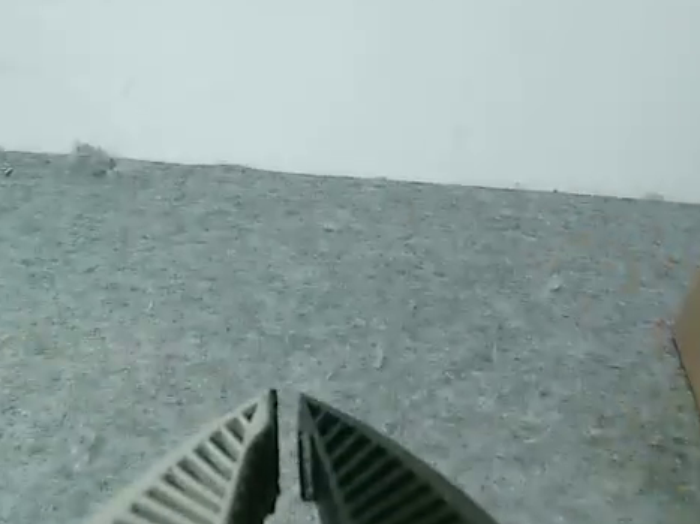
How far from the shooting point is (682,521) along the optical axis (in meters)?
0.298

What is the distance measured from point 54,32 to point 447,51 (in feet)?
0.910

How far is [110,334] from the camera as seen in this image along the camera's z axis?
37.3 centimetres

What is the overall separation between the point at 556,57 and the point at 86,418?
38.0 centimetres

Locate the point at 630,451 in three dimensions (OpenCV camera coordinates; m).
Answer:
(0.138, 0.093, 0.329)

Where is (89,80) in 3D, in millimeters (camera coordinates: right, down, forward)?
(-192, -134, 509)

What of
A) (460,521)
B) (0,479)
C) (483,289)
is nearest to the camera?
(460,521)

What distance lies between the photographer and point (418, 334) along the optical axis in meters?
0.387

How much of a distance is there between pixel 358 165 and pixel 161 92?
0.157 metres

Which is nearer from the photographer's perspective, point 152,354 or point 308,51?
point 152,354

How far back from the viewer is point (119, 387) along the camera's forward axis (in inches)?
13.48

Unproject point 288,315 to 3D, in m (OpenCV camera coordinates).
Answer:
(-0.036, 0.031, 0.393)

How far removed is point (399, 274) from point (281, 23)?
0.640ft

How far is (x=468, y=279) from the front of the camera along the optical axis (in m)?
0.433

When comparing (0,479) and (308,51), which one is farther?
(308,51)

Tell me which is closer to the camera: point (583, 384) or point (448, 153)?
point (583, 384)

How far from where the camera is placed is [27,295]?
0.397 metres

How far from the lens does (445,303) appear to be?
1.350ft

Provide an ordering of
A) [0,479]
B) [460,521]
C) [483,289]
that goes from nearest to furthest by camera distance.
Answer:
[460,521] → [0,479] → [483,289]

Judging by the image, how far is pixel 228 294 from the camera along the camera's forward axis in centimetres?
40.6

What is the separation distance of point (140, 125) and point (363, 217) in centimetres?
19.1

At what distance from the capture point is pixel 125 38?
0.490 metres

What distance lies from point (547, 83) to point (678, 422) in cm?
25.7
